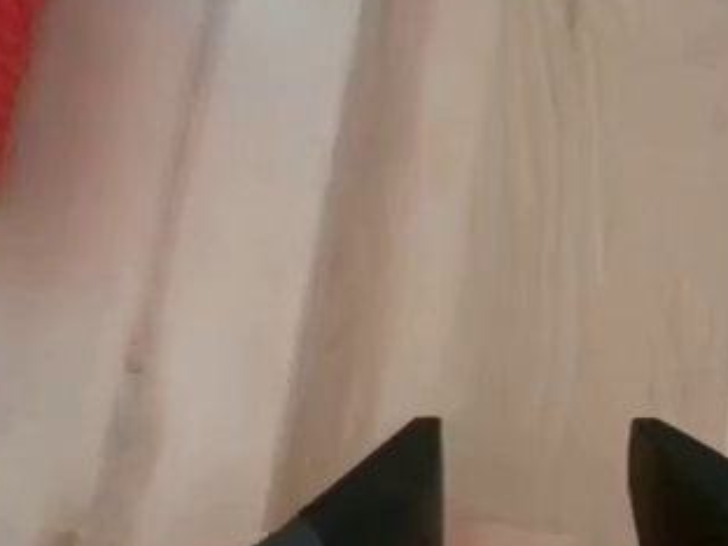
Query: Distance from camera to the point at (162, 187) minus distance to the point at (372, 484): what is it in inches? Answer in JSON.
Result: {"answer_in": 6.3}
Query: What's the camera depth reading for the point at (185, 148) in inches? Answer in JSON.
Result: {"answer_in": 9.6}
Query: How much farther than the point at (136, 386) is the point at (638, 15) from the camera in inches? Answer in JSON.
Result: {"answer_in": 1.5}
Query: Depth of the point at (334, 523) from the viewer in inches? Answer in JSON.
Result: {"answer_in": 2.8}
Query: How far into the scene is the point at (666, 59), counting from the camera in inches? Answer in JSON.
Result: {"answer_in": 10.3}
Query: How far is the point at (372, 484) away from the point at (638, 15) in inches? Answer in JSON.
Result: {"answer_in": 9.3}
